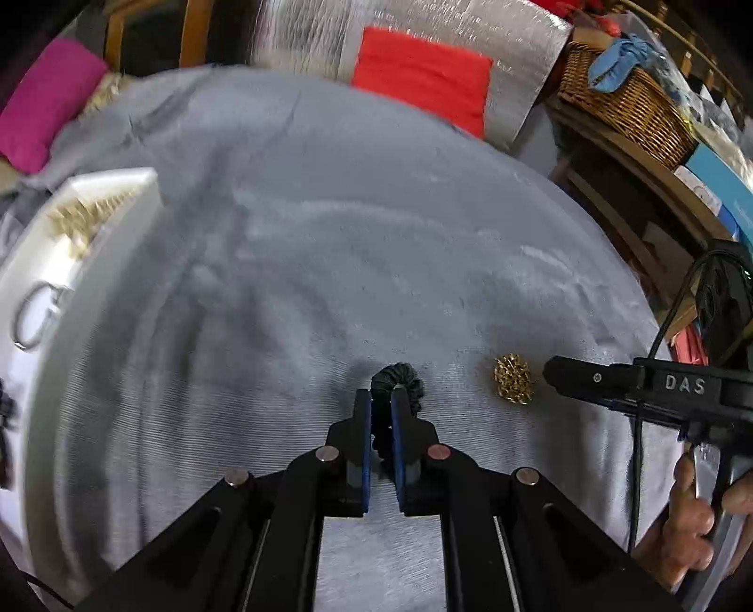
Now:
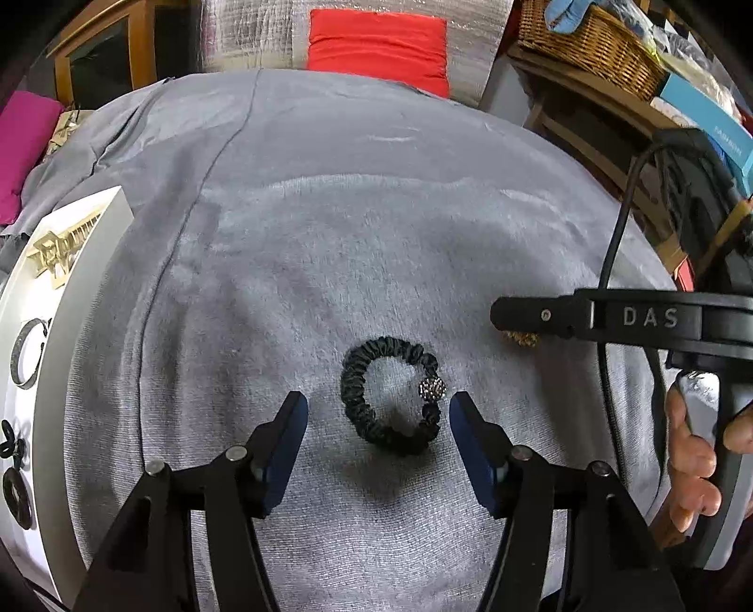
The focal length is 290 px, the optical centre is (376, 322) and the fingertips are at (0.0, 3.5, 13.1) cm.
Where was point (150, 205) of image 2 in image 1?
[180, 195]
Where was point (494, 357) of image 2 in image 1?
[490, 409]
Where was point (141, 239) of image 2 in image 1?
[167, 229]
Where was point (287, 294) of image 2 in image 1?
[307, 318]
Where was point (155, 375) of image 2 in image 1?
[165, 372]
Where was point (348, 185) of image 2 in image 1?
[377, 217]
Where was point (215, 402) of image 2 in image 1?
[225, 411]
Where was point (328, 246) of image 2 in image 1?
[351, 277]
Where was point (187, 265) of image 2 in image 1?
[211, 267]
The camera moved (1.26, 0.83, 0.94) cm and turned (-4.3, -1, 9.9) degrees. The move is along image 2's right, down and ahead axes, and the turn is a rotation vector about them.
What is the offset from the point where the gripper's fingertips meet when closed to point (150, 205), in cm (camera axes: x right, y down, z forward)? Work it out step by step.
Match in image 1: (180, 195)
Lens distortion: too large to triangulate
Depth: about 17.8 cm
Right of the camera: about -19.6 cm
Down from the camera: about -10.2 cm
From the fingertips = (right, down, depth) - fingertips = (-19.6, -10.2, 17.8) - (0.0, 3.5, 13.1) = (-19.6, -13.7, 4.7) cm
Would closing now pinch that exact spot? no
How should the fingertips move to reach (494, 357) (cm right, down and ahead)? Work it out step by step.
Match in image 1: (490, 409)
Lens distortion: too large to triangulate
Depth: about 16.0 cm
Right of the camera: about 7.0 cm
Down from the camera: about 2.0 cm
From the fingertips = (right, down, depth) - fingertips = (7.0, 2.0, 16.0) - (0.0, 3.5, 13.1) = (7.0, -1.5, 2.9) cm
Would closing now pinch that exact spot? no
